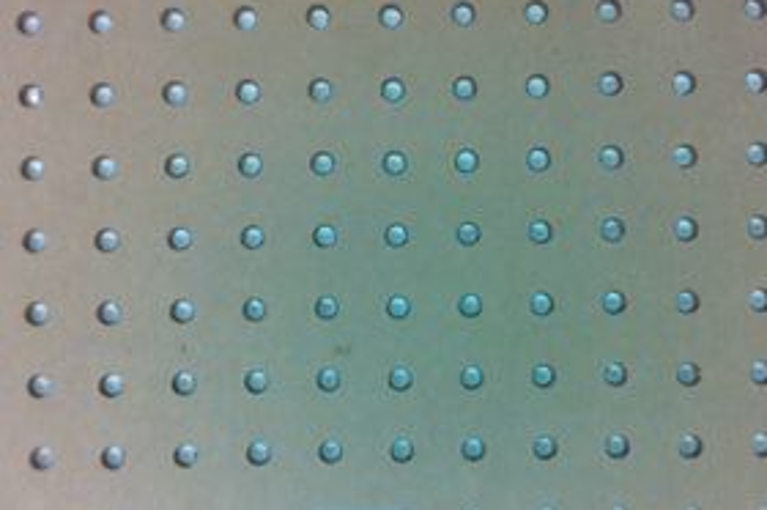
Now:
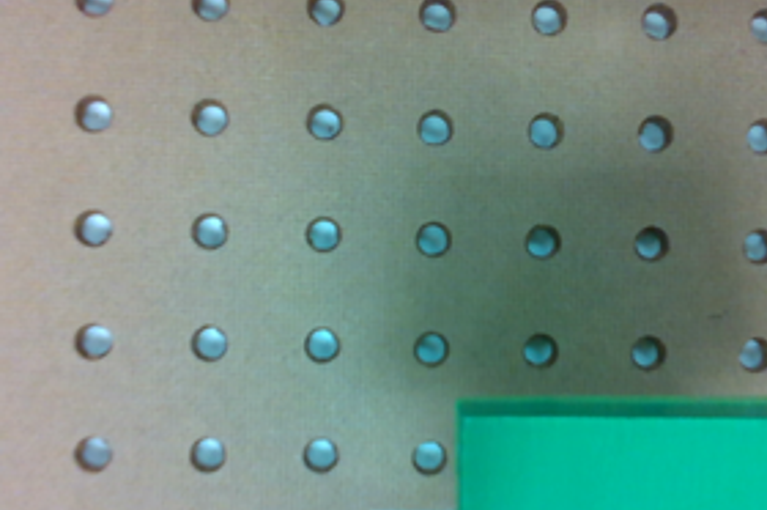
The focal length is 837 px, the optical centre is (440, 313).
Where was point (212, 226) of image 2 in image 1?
out of view
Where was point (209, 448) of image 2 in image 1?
out of view
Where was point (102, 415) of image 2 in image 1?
out of view
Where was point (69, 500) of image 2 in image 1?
out of view
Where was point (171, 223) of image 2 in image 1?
out of view
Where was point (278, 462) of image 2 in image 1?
out of view
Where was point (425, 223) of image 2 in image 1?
out of view
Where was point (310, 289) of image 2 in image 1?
out of view
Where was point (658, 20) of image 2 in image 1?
out of view
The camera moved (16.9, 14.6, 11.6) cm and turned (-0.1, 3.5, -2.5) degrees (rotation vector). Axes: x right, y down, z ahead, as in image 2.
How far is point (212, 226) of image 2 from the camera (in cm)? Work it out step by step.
Match in image 1: out of view, so can't triangulate
Estimated depth ≈ 19.2 cm
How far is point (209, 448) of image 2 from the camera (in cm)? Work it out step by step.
Match in image 1: out of view, so can't triangulate
Estimated depth ≈ 19.2 cm
